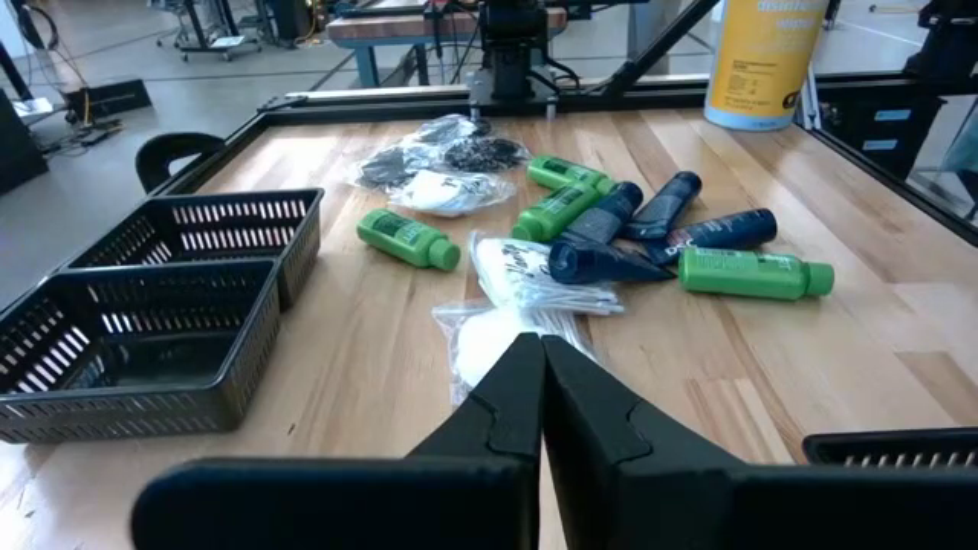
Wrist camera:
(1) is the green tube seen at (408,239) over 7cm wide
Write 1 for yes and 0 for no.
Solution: 0
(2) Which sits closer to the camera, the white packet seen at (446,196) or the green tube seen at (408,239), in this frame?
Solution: The green tube is nearer the lens.
